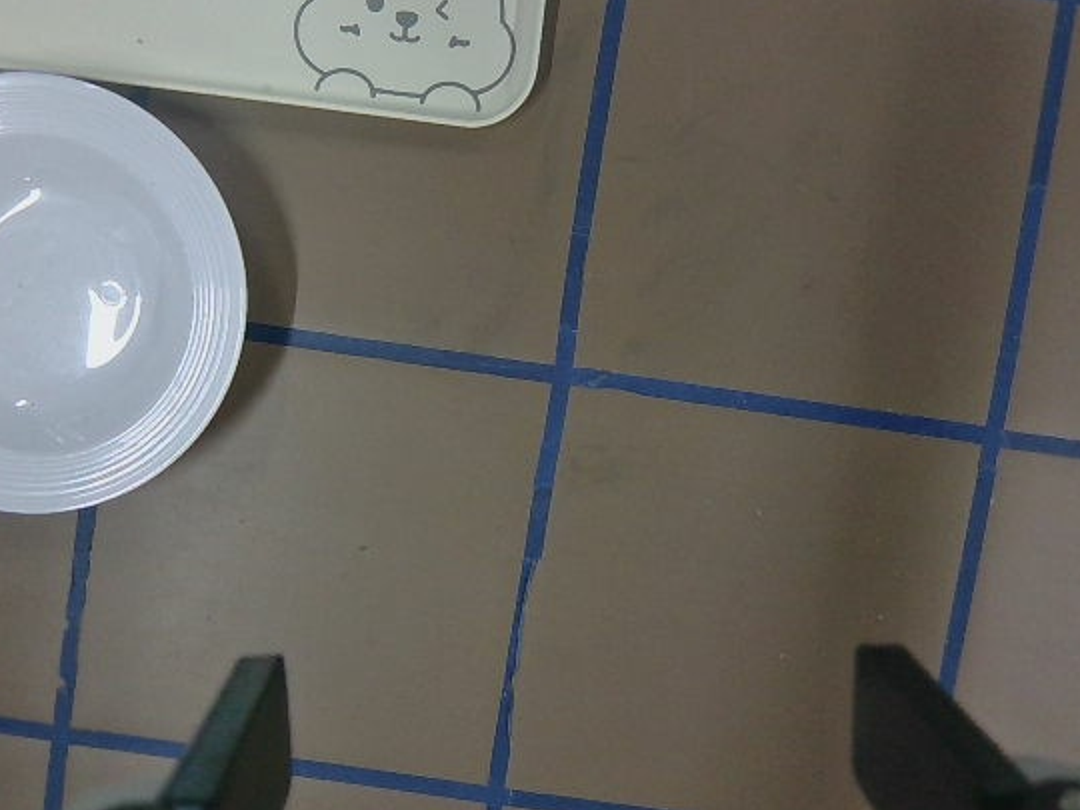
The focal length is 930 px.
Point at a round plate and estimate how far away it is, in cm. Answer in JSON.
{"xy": [49, 287], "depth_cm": 49.6}
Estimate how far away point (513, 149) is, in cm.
49.4
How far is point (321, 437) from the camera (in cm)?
50.8
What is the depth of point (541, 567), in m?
0.513
